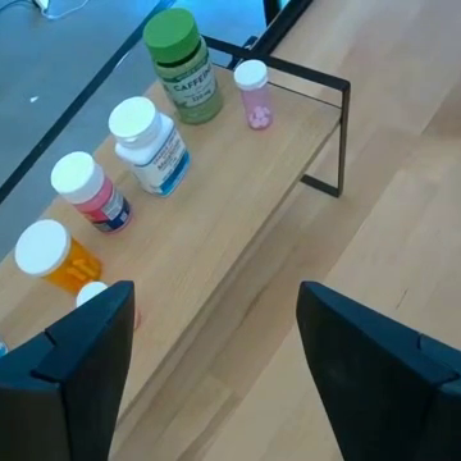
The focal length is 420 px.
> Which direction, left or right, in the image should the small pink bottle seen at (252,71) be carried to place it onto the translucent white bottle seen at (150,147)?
Left.
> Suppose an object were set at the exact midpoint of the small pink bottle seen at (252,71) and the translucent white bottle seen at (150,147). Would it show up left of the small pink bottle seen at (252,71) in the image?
Yes.
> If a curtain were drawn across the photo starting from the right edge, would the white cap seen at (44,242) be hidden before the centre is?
No.
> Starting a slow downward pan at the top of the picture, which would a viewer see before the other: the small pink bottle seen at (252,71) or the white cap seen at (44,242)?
The small pink bottle.
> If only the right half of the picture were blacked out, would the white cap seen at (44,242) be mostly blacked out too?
No.
